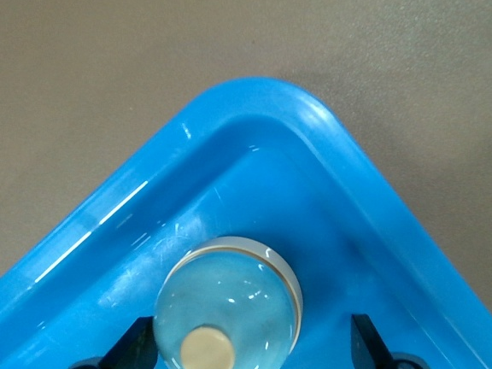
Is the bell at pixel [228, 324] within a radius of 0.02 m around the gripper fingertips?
nope
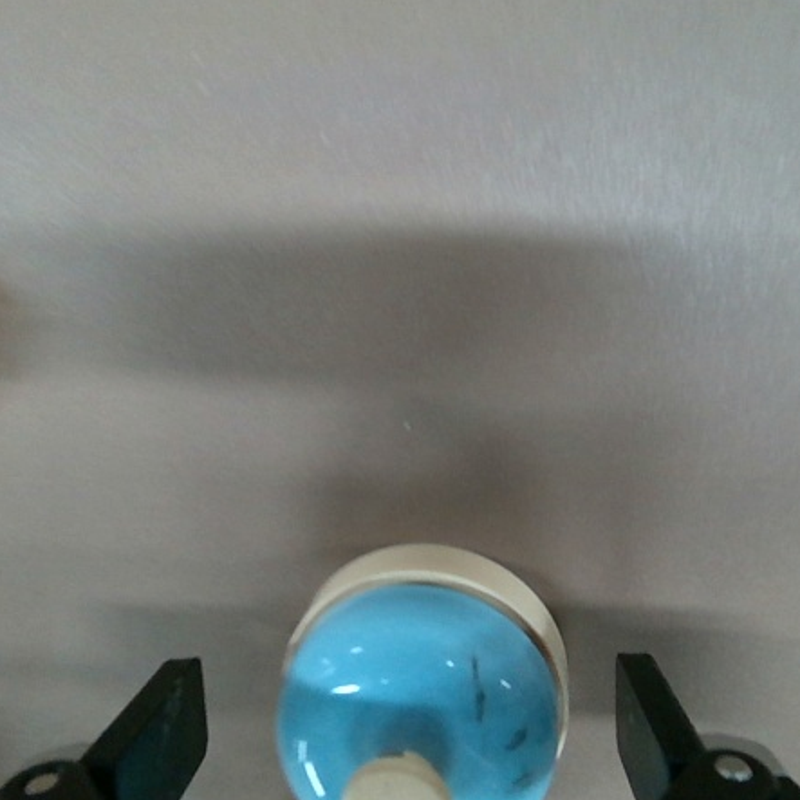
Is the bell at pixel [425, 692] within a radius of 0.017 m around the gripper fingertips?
nope
